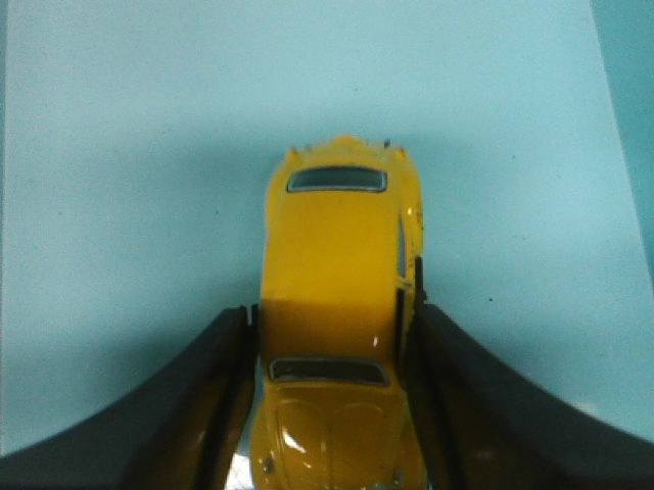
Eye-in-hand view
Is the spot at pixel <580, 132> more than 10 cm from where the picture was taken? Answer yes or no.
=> Yes.
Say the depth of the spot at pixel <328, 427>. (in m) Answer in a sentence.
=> Along the camera's viewing axis, the spot at pixel <328, 427> is 0.112 m out.
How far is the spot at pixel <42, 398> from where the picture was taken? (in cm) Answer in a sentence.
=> The spot at pixel <42, 398> lies at roughly 16.5 cm from the camera.
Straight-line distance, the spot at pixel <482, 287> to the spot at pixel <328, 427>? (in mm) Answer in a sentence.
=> The distance of the spot at pixel <482, 287> from the spot at pixel <328, 427> is about 87 mm.
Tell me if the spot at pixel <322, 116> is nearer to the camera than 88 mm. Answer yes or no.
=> No.
